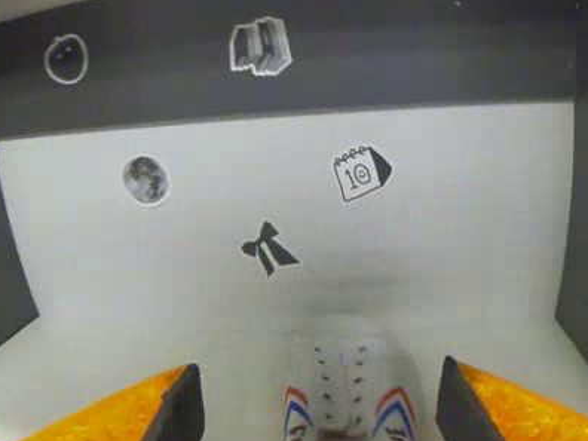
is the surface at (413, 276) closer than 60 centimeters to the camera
yes
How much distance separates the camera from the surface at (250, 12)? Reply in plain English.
29.6 centimeters, roughly.
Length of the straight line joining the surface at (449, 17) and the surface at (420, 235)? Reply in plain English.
Around 17.8 centimeters, point to point.
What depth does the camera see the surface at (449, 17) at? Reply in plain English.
Close to 27.9 centimeters.
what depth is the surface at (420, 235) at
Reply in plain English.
It's roughly 33.9 centimeters from the lens.
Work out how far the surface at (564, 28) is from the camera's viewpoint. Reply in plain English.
Its depth is about 26.9 centimeters.
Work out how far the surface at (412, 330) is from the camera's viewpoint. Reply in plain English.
About 36.9 centimeters from the camera.
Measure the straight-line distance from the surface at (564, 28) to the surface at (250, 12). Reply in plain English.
That's roughly 22.5 centimeters.
